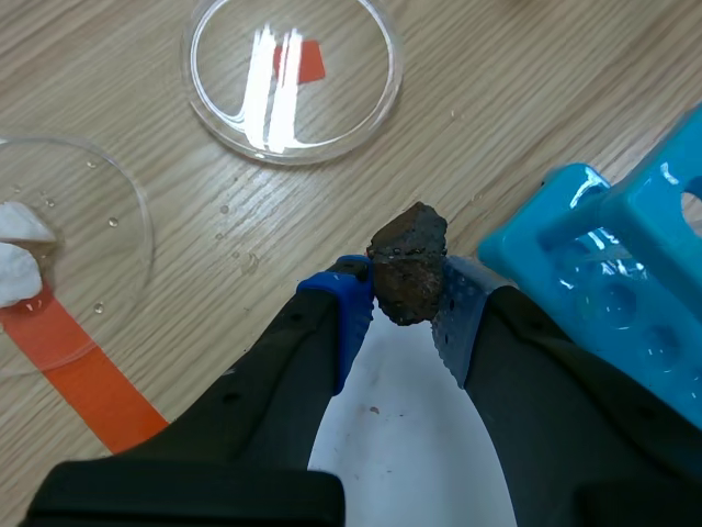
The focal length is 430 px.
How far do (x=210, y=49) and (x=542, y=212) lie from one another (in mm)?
152

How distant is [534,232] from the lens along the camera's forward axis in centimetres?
16.3

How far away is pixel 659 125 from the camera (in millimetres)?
194

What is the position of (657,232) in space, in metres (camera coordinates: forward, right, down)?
(0.102, 0.072, -0.009)

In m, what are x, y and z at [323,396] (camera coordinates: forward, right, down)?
(0.112, -0.008, 0.033)

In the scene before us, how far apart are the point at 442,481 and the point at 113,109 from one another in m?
0.194

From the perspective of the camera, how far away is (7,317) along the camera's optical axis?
155mm

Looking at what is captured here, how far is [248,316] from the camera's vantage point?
163 millimetres

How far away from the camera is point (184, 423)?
0.233 ft

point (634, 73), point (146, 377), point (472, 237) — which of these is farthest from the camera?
point (634, 73)

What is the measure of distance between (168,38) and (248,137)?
0.188 feet

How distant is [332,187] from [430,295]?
0.246ft

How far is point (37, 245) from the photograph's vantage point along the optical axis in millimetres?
155

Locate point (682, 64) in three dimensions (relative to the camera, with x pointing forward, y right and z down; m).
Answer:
(0.201, 0.154, -0.097)

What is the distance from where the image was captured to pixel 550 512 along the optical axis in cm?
8.4

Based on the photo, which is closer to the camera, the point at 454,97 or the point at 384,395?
the point at 384,395

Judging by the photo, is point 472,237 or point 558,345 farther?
point 472,237

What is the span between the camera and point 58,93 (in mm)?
172

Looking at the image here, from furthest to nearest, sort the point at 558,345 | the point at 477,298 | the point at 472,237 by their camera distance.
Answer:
the point at 472,237
the point at 477,298
the point at 558,345

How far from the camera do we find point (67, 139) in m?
0.169

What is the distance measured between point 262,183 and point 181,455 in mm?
126

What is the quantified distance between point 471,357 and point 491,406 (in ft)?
0.046

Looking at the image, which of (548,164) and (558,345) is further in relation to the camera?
(548,164)
